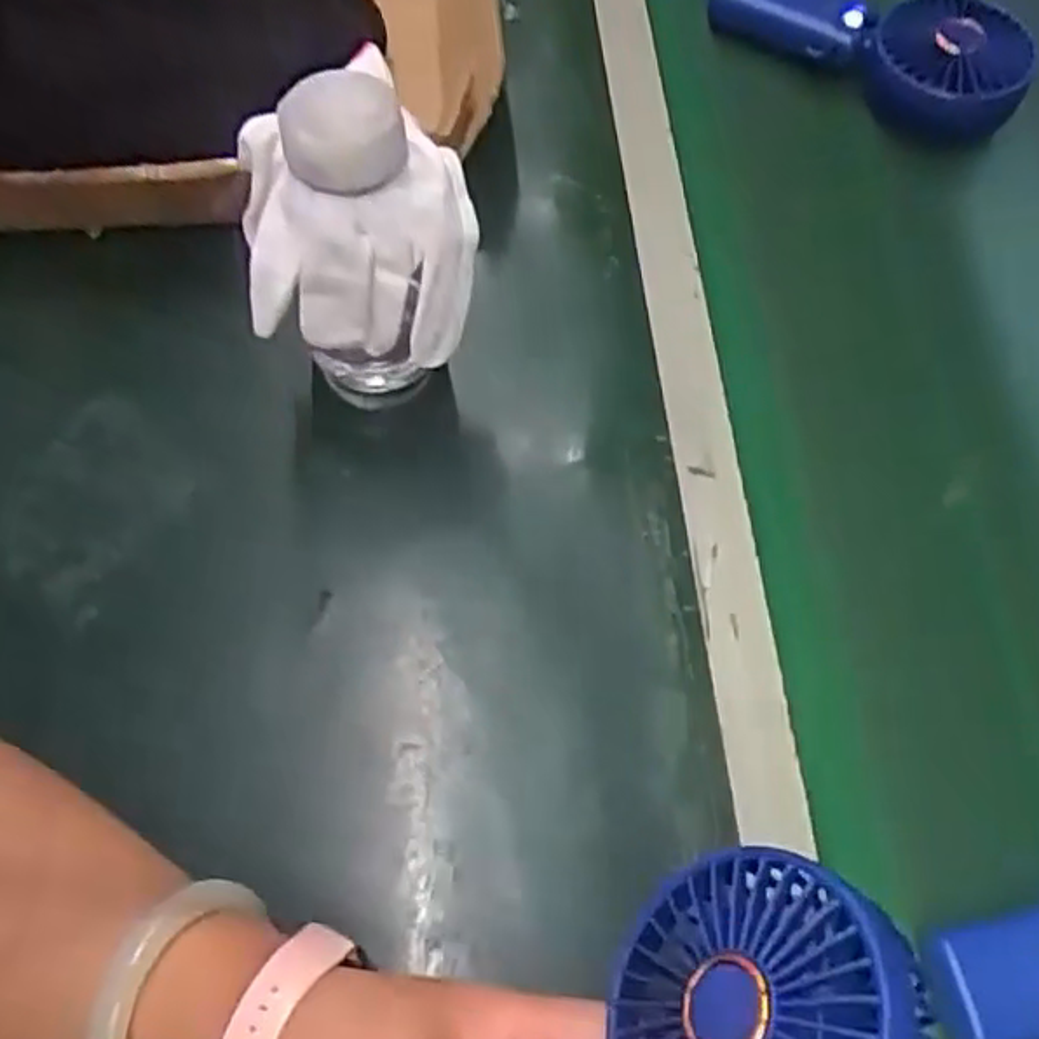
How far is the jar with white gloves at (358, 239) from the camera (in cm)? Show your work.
Edges: (366, 44), (366, 393)
Physical span ≈ 14.6 cm
Span in the image = 393 − 44 = 349 px
Focal length ≈ 1050 px
Distance = focal length × physical span / span in the image = 1050 × 14.6 / 349 = 43.9 cm
